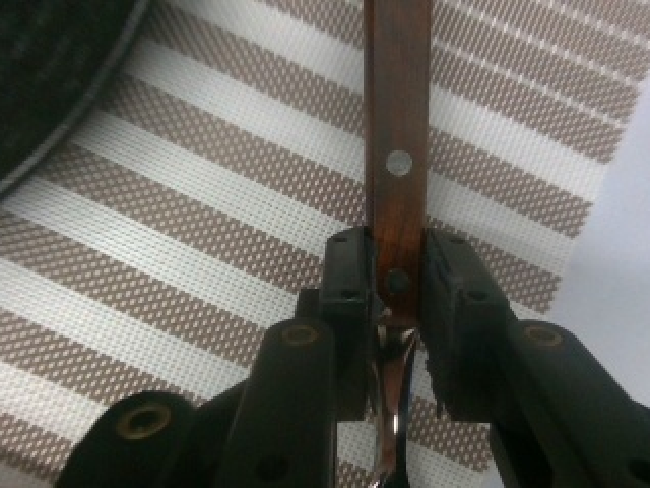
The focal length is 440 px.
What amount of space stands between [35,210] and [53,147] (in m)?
0.030

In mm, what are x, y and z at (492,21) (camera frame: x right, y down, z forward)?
(47, -62, 120)

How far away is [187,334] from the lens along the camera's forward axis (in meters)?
0.115

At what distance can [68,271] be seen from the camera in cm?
11.6

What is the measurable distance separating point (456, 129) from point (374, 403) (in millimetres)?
75

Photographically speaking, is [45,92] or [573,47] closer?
[45,92]

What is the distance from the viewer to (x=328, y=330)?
70 millimetres

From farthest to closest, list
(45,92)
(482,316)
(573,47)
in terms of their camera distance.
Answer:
(573,47) > (45,92) > (482,316)

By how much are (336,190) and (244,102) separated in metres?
0.034

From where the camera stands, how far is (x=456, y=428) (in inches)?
4.51

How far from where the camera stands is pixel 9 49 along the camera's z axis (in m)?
0.105

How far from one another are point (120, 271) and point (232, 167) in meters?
0.039

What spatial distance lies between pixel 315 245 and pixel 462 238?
42mm

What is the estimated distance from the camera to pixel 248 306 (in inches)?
4.55

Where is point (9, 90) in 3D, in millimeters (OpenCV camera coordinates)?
(-70, -34, 102)

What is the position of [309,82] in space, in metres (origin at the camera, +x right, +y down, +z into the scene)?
(-0.004, -0.043, 0.119)

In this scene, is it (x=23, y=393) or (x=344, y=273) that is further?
(x=23, y=393)

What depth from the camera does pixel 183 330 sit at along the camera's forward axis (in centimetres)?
11.5

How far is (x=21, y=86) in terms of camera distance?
0.102 metres

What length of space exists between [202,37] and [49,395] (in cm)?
10.0

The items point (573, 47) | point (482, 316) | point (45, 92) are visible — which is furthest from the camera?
point (573, 47)

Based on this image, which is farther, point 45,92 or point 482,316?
point 45,92

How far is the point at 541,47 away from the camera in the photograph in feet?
0.393
